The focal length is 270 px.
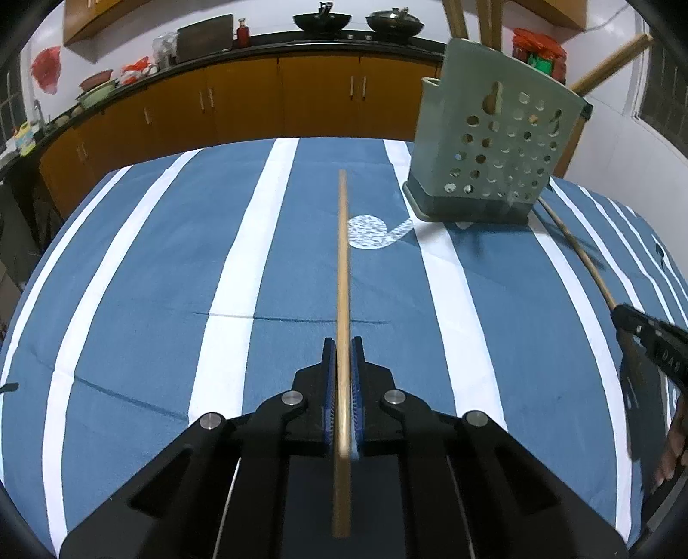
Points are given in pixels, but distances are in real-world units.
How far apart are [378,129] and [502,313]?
1.35 meters

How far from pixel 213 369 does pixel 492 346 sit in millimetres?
157

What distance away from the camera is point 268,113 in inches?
44.08

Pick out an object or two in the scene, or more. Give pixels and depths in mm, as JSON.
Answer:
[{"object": "wooden chopstick", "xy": [342, 257], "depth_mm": 163}, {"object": "green perforated utensil holder", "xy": [494, 150], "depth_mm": 157}]

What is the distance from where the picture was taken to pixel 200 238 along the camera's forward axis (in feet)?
0.59

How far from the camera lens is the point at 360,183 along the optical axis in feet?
0.77

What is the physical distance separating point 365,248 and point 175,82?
1.50 metres

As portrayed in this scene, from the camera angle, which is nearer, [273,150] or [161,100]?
[273,150]

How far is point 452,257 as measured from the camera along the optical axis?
181 millimetres

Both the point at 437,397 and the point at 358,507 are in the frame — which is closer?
the point at 358,507

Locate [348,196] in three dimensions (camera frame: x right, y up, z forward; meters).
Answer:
(0.005, 0.071, 0.220)

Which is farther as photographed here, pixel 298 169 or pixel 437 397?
pixel 298 169

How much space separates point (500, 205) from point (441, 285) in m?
0.11

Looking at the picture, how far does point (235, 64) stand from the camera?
88.1 cm

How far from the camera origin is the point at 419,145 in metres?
0.19

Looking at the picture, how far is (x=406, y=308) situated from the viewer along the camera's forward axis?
0.497 ft

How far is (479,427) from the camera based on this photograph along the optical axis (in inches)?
2.42

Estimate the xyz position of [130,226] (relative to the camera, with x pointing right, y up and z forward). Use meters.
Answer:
(-0.204, 0.050, 0.190)
